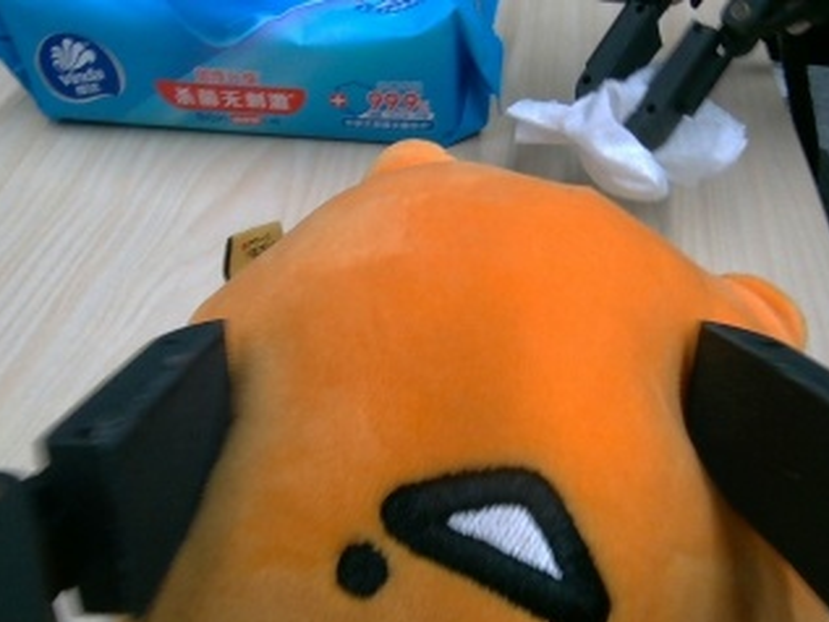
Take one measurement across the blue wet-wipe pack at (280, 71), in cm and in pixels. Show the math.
Physical size ~ 20.6 cm
Endpoints: (11, 71), (500, 71)
Apparent size = 500 - 11 = 489 px
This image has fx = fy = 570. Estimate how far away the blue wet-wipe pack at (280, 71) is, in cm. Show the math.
Depth = focal length * physical size / apparent size = 570 * 20.6 / 489 = 24.0 cm
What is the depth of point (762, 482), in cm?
7.6
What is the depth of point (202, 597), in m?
0.073
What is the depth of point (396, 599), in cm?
7.1
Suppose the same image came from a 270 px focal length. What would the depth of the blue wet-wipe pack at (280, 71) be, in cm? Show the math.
Depth = focal length * physical size / apparent size = 270 * 20.6 / 489 = 11.4 cm
